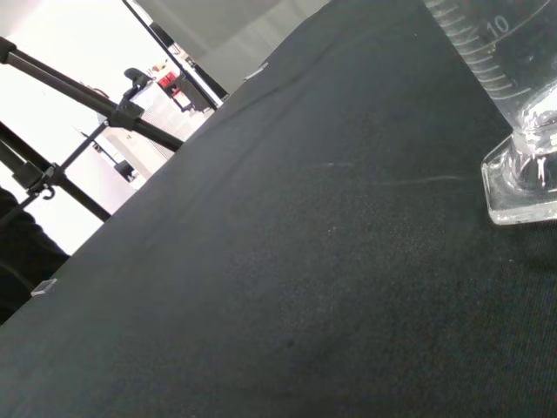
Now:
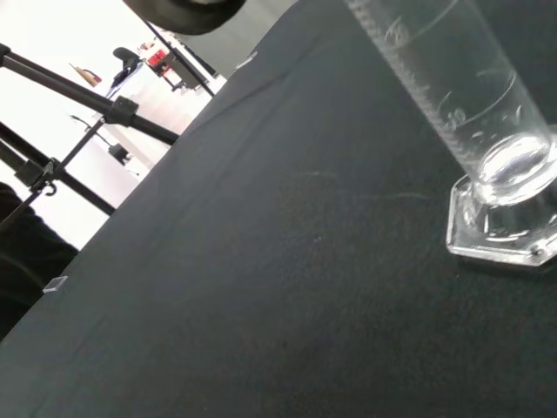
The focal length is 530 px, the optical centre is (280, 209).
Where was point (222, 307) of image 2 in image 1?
[219, 305]
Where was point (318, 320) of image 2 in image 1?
[332, 315]
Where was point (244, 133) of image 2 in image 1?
[251, 134]
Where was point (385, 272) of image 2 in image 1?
[416, 259]
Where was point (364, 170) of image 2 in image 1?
[386, 157]
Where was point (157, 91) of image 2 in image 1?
[166, 110]
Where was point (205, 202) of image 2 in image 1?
[207, 200]
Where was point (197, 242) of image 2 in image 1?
[195, 239]
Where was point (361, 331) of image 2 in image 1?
[386, 326]
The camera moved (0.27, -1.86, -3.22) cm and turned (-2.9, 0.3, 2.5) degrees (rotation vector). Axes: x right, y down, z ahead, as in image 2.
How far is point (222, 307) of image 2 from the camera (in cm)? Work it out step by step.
Same point in image 1: (219, 305)
Lens distortion: small
Without the rotation = (219, 305) rotated by (2.9, -0.3, -2.5) degrees = (220, 280)
Disparity in y = 280 - 307 = -27 px
Pixels from centre = 280 - 209 = 71 px
Depth = (focal length · move down - pixels from centre · move ahead) / disparity = (530 · (-1.86) - 71 · (-3.22)) / (-27) = (-985.8 - (-228.62)) / (-27) = -757.18 / (-27) = 28.0 cm
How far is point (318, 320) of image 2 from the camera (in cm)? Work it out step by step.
Same point in image 1: (332, 315)
Lens distortion: small
Without the rotation = (332, 315) rotated by (2.9, -0.3, -2.5) degrees = (333, 285)
Disparity in y = 285 - 320 = -35 px
Pixels from centre = 285 - 209 = 76 px
Depth = (focal length · move down - pixels from centre · move ahead) / disparity = (530 · (-1.86) - 76 · (-3.22)) / (-35) = (-985.8 - (-244.72)) / (-35) = -741.08 / (-35) = 21.2 cm
